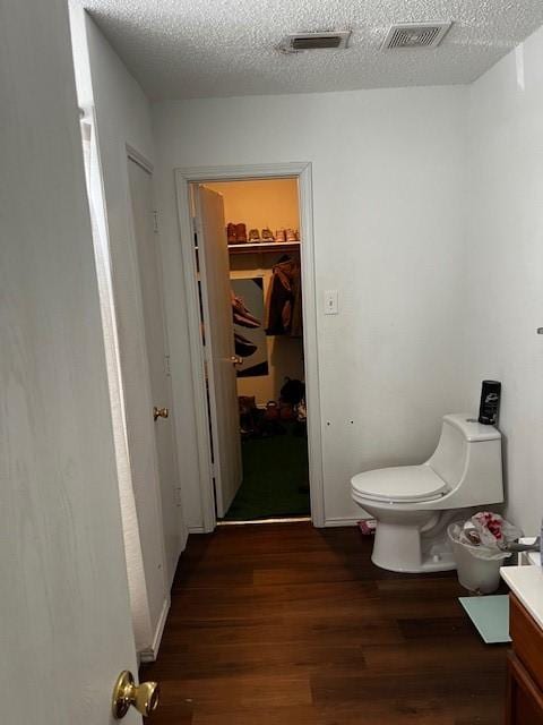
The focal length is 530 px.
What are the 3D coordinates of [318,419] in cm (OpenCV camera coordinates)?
(28, 34, 312)

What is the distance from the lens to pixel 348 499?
3.23m

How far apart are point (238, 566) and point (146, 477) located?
3.10 ft

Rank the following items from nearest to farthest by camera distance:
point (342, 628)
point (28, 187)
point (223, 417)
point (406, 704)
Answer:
point (28, 187) → point (406, 704) → point (342, 628) → point (223, 417)

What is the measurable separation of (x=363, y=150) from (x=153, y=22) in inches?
53.0

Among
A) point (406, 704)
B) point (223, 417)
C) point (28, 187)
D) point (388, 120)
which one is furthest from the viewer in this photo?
point (223, 417)

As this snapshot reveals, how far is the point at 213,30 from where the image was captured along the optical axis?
2002 millimetres

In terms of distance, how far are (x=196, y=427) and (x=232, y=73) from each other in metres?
1.88

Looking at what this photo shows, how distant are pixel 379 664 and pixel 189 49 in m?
2.62

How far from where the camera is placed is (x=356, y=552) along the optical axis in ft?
9.64

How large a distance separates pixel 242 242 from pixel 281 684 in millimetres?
3603

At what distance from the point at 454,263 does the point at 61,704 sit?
2870 millimetres

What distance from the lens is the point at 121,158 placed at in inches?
83.7

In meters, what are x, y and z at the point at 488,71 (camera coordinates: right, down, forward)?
(1.06, -1.42, 2.58)

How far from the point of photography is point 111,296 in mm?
1856

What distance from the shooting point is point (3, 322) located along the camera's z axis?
1.69 ft

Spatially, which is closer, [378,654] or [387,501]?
[378,654]

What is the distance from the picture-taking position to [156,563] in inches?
92.3

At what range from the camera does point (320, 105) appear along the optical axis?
2840mm

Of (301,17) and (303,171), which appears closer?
(301,17)

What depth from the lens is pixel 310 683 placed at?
2031mm

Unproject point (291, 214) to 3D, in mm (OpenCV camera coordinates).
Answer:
(189, -1407, 5016)

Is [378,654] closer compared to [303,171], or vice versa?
[378,654]
